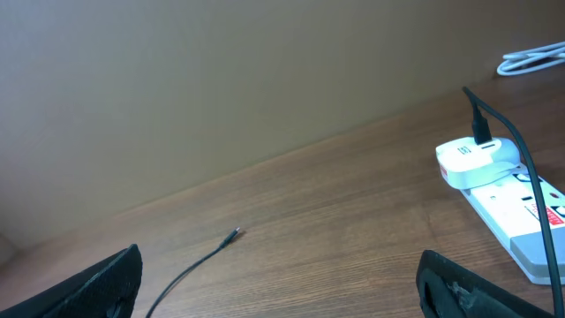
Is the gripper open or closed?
The gripper is open.
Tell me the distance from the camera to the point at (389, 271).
28.3 centimetres
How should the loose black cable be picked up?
Gently, by its connector end.
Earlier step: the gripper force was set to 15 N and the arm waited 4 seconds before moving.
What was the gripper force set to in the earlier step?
15 N
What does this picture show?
A wooden surface against a plain wall, with a white device that has a black cable plugged into it, a loose black cable end, a coiled white cable, and two dark gripper fingers at the bottom.
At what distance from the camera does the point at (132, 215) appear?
71.9 centimetres
